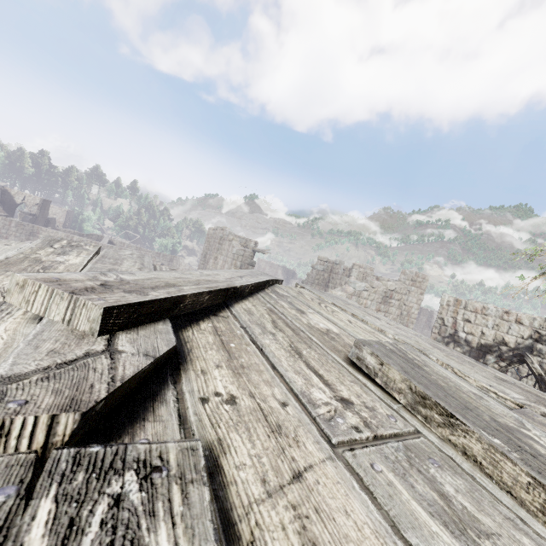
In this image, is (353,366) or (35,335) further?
(353,366)

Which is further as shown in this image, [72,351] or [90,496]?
[72,351]

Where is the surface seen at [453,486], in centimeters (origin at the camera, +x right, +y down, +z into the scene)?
(73, 87, 111)

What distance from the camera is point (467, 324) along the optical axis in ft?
33.2

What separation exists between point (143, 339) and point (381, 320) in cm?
307

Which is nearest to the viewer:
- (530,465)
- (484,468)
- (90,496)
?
(90,496)

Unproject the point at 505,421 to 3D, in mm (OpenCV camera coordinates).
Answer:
(1216, 779, 1428)

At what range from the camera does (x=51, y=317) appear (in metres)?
1.23

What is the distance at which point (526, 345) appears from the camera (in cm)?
858

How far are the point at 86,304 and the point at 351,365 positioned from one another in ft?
5.61

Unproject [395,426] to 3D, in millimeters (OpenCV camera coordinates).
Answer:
(634, 793, 1413)

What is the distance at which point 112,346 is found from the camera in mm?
1127

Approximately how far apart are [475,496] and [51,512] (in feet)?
4.67

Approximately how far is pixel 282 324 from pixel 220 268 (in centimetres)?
2267

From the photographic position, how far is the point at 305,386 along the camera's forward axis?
1565mm

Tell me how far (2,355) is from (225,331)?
118 cm

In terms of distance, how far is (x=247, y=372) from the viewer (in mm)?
1544

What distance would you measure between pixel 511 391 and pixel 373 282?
15005 mm

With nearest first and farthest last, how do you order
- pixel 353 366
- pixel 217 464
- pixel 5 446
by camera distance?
pixel 5 446 → pixel 217 464 → pixel 353 366

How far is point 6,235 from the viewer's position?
26391 millimetres

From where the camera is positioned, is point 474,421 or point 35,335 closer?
point 35,335

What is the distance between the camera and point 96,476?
2.04 ft

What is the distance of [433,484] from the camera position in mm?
1093
